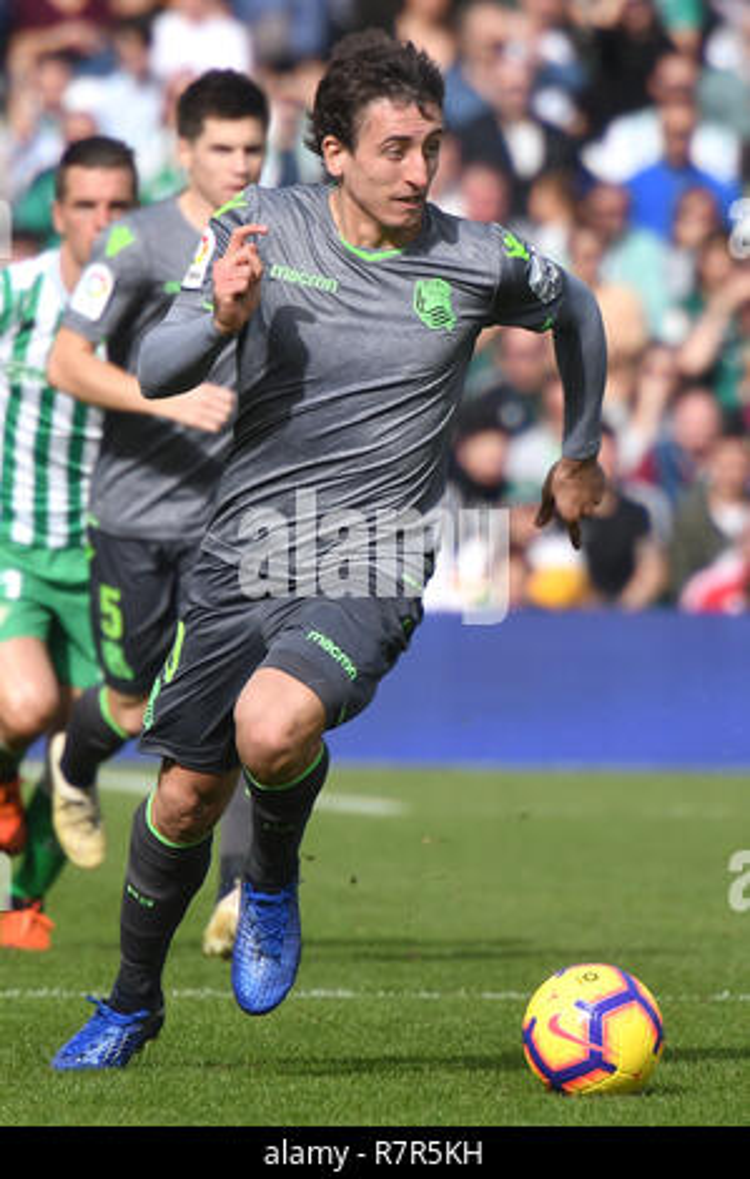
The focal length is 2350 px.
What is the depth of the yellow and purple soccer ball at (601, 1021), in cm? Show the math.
Edge pixels: (521, 1029), (663, 1029)
Actual size ≈ 31.7 cm
Size in pixels = 663 - 521 = 142 px
Depth = focal length · actual size / size in pixels = 2350 · 31.7 / 142 = 524.6 cm
